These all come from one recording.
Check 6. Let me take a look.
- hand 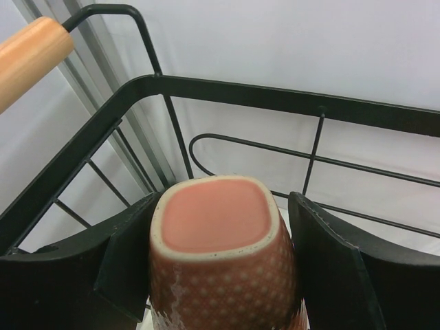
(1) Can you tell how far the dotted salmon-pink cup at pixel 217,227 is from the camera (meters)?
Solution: I'd say 0.106 metres.
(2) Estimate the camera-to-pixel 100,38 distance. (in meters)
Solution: Depth: 0.163 metres.
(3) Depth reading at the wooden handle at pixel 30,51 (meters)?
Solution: About 0.114 metres.
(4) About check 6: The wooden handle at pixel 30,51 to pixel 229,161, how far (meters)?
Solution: Best guess: 0.150 metres.
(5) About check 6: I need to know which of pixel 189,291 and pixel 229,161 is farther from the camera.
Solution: The farther one is pixel 229,161.
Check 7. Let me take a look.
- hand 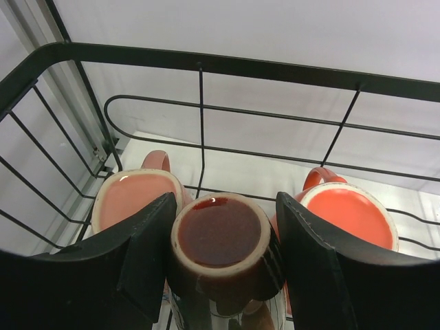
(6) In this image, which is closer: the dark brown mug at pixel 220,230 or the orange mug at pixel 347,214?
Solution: Should be the dark brown mug.
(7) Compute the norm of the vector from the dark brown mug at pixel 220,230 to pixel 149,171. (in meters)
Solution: About 0.074 metres apart.
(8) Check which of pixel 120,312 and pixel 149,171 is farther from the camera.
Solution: My answer is pixel 149,171.
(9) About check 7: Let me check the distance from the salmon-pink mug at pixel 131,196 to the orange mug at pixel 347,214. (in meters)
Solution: That's roughly 0.127 metres.
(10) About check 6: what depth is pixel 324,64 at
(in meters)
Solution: Estimated at 0.132 metres.
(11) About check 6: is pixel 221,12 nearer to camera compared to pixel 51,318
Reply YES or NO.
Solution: NO
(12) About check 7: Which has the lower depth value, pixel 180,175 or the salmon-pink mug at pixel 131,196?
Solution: The salmon-pink mug at pixel 131,196 is the nearer one.
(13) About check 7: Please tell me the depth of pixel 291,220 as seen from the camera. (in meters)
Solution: I'd estimate 0.108 metres.
